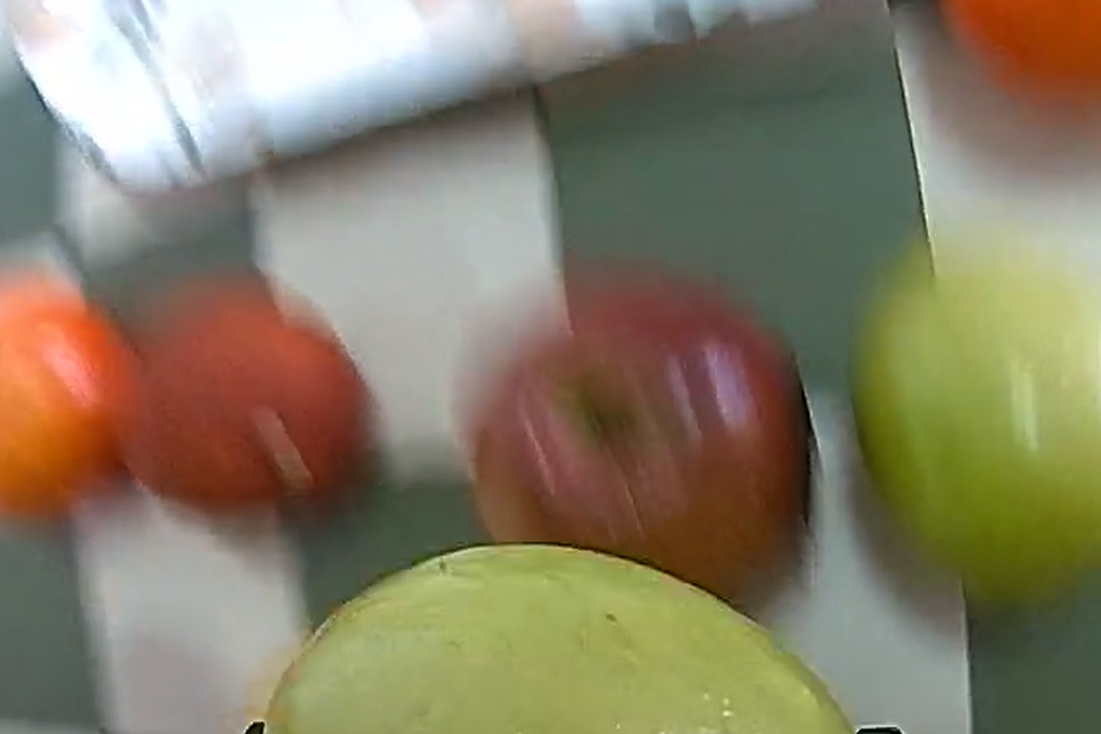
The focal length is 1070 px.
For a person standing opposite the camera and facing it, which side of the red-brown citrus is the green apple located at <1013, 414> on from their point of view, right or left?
left
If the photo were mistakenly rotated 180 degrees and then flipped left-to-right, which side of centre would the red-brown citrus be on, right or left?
left
